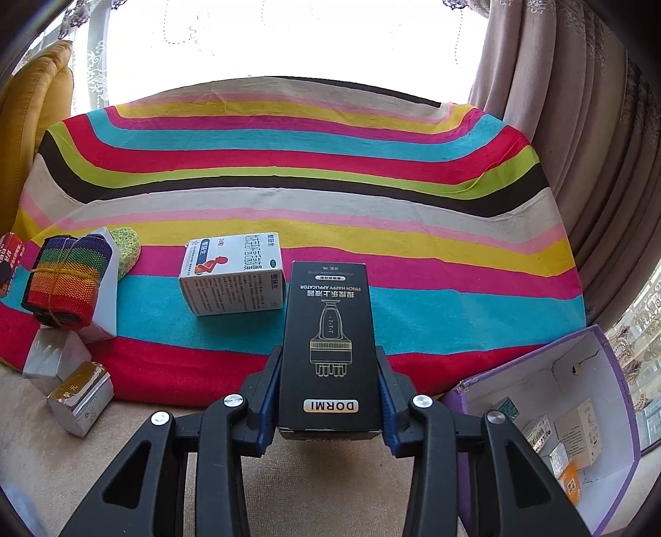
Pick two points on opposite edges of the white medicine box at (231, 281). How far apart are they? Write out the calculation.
Real size ~ 5.3 cm
Edges: (227, 235), (235, 313)
Size in pixels = sqrt((235 - 227)**2 + (313 - 235)**2) = 78 px
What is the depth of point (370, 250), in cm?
23.5
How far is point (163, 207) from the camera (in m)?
0.262
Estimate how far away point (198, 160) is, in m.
0.366
